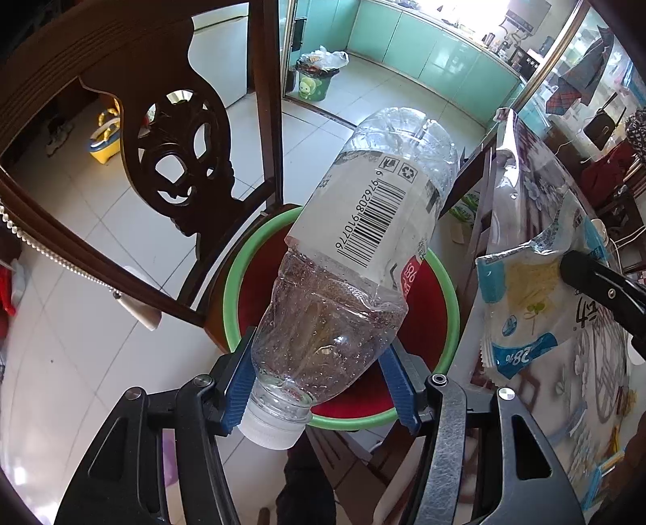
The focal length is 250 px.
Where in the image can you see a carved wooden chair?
(178,162)

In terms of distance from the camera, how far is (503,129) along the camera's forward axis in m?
0.38

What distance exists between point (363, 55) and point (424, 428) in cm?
288.4

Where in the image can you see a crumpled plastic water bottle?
(355, 259)

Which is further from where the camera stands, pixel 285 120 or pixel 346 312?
pixel 285 120

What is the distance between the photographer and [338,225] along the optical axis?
9.1 cm

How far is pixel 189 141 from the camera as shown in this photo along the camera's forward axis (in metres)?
0.25

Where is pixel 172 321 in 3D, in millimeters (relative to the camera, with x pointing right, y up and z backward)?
(-545, -206, -796)

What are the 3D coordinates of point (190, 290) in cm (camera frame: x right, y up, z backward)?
(-22.2, -4.3, -39.0)

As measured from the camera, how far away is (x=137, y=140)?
0.18 m

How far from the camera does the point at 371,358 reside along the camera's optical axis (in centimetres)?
9.4

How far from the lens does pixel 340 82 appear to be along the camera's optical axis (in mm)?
1550

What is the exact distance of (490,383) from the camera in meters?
0.15

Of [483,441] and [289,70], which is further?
[289,70]

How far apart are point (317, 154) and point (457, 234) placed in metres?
0.84

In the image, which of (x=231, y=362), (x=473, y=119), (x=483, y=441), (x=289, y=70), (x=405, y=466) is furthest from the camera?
(x=473, y=119)

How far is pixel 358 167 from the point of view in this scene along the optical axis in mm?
94

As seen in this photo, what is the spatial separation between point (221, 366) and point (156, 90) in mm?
268

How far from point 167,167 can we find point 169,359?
3.064 feet

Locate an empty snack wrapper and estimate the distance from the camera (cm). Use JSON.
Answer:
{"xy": [529, 307], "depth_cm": 9.4}
